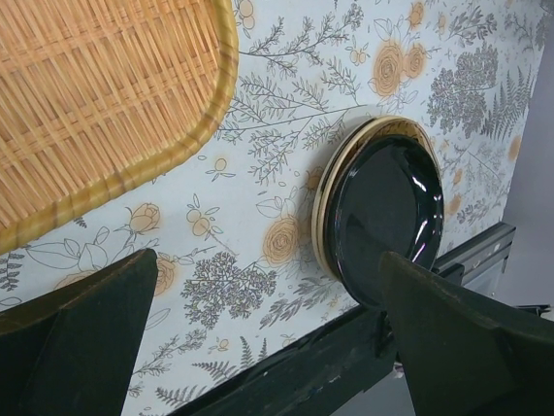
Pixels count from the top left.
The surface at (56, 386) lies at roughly 8.0 centimetres from the camera.
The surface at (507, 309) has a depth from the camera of 8.9 centimetres.
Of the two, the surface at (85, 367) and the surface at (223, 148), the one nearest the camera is the surface at (85, 367).
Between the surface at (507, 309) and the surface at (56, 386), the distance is 10.3 centimetres.
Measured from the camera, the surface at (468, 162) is 48.5 centimetres away.
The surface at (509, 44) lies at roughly 46.8 centimetres from the camera.
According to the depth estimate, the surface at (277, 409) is 36.4 centimetres from the camera.
